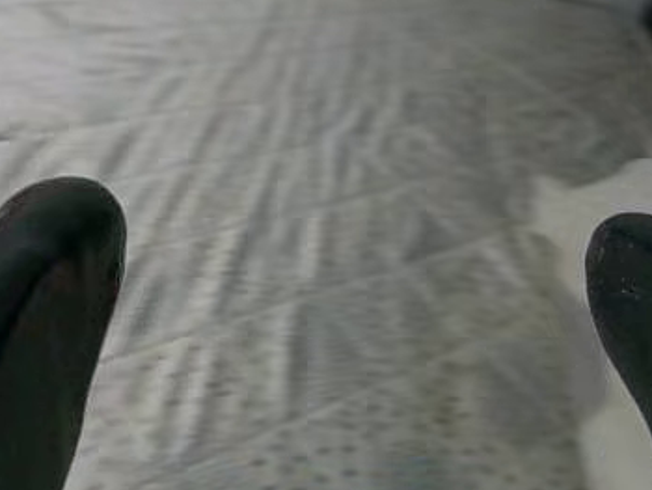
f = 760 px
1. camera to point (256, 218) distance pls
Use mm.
704 millimeters.
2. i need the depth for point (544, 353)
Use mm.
657 millimeters.
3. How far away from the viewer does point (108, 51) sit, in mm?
884 millimeters.
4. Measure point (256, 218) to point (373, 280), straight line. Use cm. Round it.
12 centimeters.
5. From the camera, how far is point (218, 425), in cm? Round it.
53 centimeters.
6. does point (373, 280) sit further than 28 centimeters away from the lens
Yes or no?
Yes.
